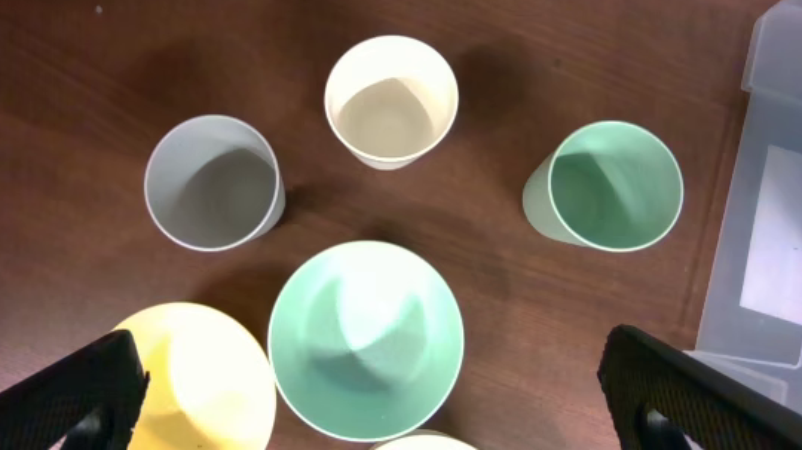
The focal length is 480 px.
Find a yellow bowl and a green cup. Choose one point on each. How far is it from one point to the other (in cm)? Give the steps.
Yellow bowl: pixel (208, 407), depth ≈ 33.1 cm
Green cup: pixel (367, 333), depth ≈ 34.0 cm
Difference in the image plane ≈ 12.0 cm
Depth difference = 34.0 - 33.1 = 0.9 cm
Total distance = sqrt(difference in the image plane^2 + depth difference^2) = sqrt(12.0^2 + 0.9^2) = 12.0 cm
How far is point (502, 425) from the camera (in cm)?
33.2
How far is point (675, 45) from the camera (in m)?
0.378
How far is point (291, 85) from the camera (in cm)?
37.2
